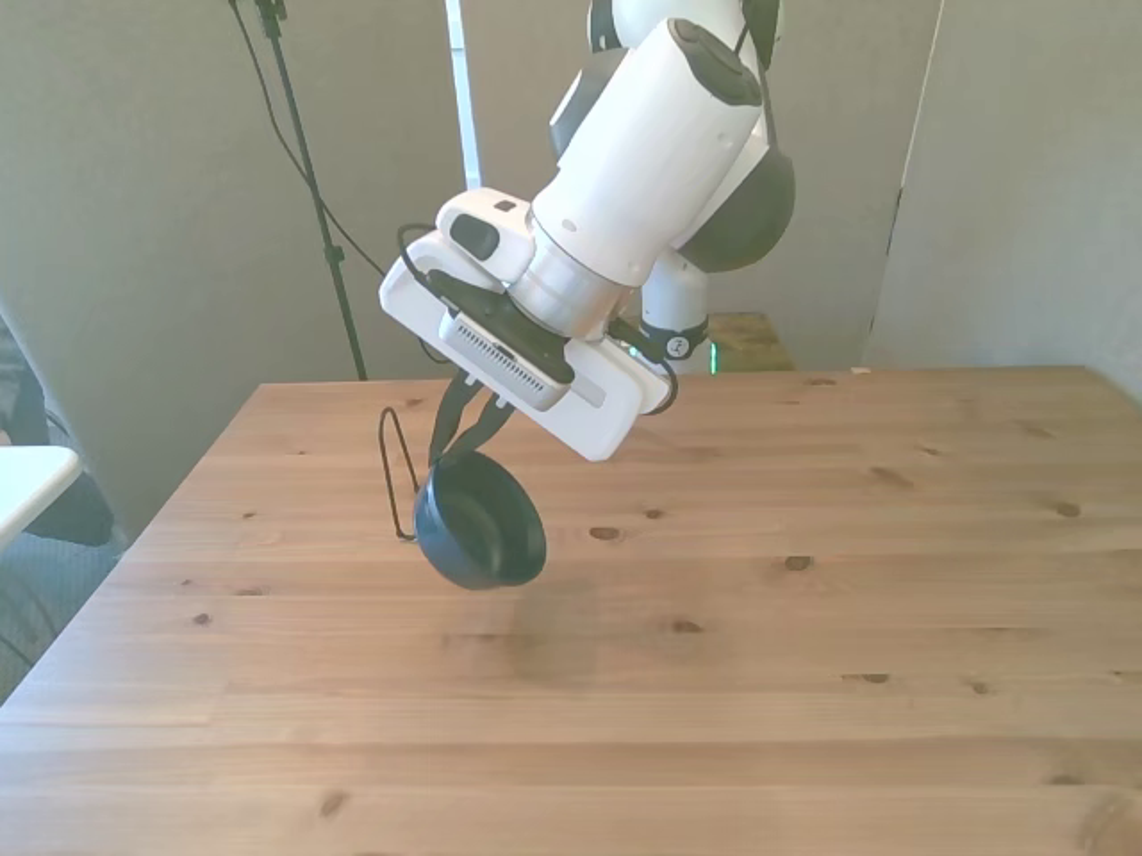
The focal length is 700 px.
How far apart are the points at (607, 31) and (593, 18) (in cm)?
3.1
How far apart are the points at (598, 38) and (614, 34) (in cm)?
2.4
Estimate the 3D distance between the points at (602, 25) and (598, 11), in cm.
1.5
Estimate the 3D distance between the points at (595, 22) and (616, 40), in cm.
3.4
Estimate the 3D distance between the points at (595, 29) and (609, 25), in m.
0.03
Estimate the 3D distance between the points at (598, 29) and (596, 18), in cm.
1.0
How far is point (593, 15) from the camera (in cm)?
77.6
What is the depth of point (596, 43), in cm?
78.5
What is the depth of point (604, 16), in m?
0.75
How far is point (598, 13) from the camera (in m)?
0.76
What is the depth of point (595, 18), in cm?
76.8
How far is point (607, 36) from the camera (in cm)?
76.7
